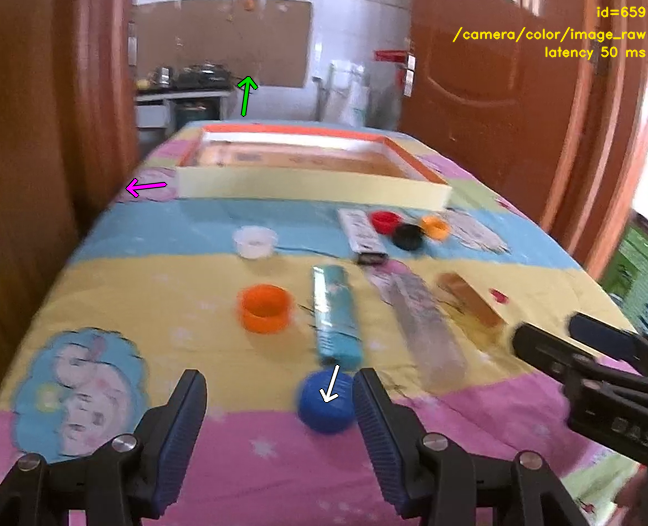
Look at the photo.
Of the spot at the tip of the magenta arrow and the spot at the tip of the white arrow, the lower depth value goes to the spot at the tip of the white arrow.
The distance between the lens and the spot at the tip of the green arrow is 2035 millimetres.
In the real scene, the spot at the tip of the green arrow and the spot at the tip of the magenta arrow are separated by 2103 millimetres, point to point.
